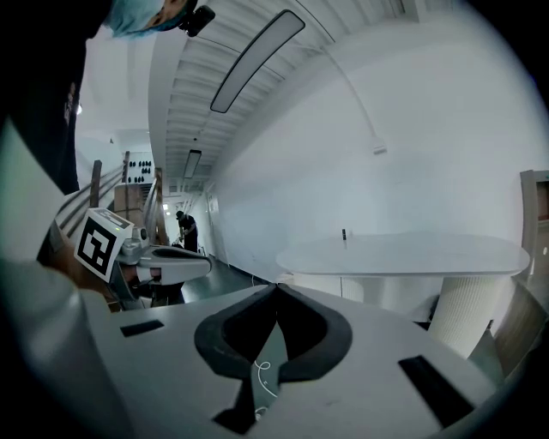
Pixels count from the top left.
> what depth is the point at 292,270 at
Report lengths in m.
0.511 metres
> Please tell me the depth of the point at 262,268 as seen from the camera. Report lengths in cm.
173.9 centimetres
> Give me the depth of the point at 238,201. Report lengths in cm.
205.4 centimetres
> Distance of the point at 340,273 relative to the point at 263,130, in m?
1.686 metres
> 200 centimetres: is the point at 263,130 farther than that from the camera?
No
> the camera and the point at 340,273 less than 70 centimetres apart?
Yes
